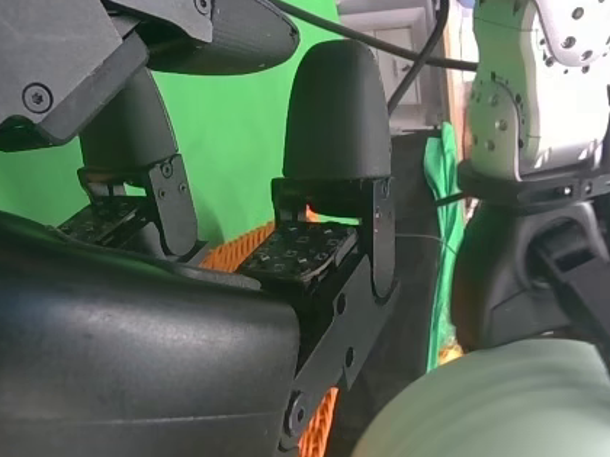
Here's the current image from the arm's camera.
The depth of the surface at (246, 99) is 0.521 m.
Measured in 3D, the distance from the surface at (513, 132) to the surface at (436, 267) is 0.865 m.
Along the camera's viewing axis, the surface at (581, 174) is 0.277 m out.
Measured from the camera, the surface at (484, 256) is 0.295 m away.
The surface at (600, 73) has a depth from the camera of 0.269 m.
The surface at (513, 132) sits 0.267 m from the camera.
